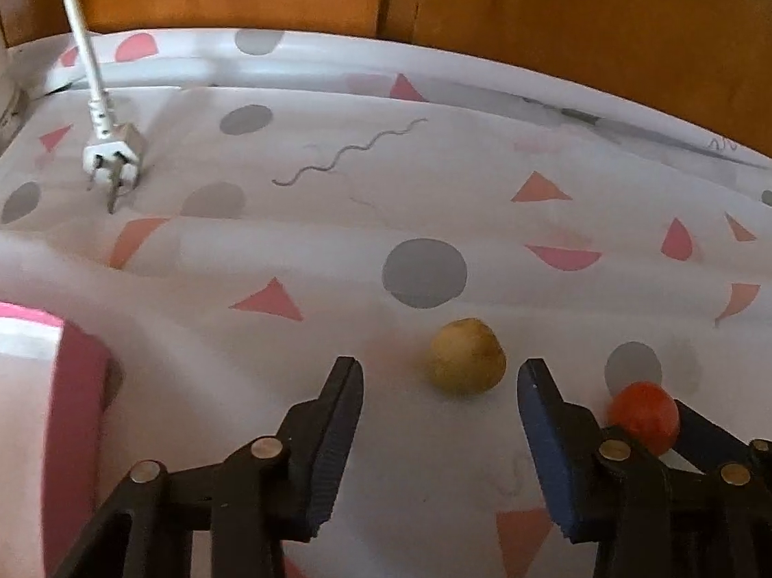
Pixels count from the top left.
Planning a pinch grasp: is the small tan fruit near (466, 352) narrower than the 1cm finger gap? No
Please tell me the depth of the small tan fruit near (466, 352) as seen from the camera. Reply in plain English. Measured from the camera, the small tan fruit near (466, 352) is 13.0cm away.
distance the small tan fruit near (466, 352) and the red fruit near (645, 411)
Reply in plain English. The red fruit near (645, 411) lies at a distance from the small tan fruit near (466, 352) of about 7.0cm.
